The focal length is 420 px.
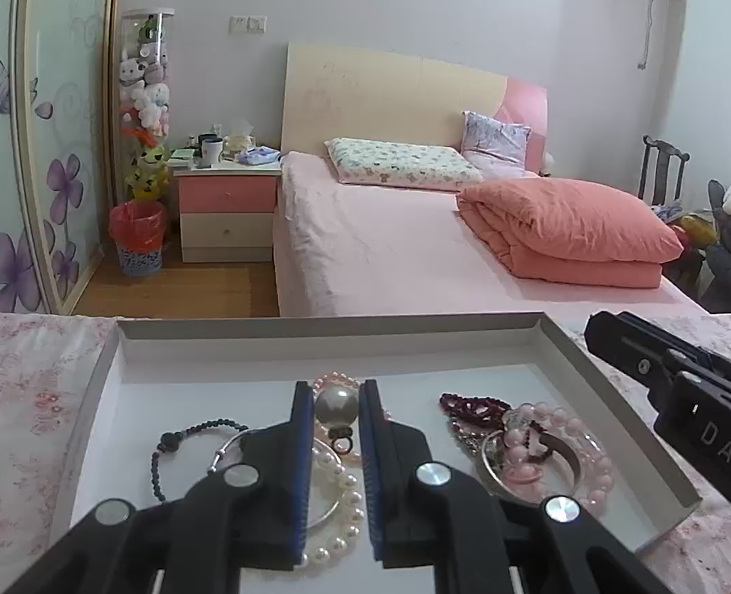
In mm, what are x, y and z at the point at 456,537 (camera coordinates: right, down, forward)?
(16, 40, 61)

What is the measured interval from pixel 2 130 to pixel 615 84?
3.165 meters

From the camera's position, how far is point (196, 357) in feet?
0.836

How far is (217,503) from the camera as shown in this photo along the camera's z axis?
0.068m

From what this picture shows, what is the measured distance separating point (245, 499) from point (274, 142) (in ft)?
6.818

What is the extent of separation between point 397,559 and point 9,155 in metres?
1.409

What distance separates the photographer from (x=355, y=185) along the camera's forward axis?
5.353ft

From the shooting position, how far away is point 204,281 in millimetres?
1695

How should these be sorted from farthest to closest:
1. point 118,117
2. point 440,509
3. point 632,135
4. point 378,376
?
point 632,135 → point 118,117 → point 378,376 → point 440,509

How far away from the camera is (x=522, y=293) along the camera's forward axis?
108.5 cm

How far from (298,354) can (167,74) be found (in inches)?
76.66

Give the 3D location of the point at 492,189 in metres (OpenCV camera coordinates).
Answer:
(0.420, -0.351, 1.320)

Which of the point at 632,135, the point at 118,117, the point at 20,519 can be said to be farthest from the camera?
the point at 632,135

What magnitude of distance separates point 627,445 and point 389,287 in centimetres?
80.5

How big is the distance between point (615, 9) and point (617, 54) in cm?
32.1

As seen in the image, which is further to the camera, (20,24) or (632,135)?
(632,135)

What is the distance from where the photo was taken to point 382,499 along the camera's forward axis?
0.249 feet

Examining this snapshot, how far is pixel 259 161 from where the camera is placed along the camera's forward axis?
1.725 m

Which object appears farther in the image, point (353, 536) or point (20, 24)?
point (20, 24)

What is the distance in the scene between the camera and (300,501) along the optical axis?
75mm

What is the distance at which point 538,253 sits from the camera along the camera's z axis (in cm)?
111.6

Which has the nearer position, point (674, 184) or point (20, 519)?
point (20, 519)

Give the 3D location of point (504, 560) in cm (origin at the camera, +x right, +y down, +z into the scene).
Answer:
(2.3, 4.2, 5.5)
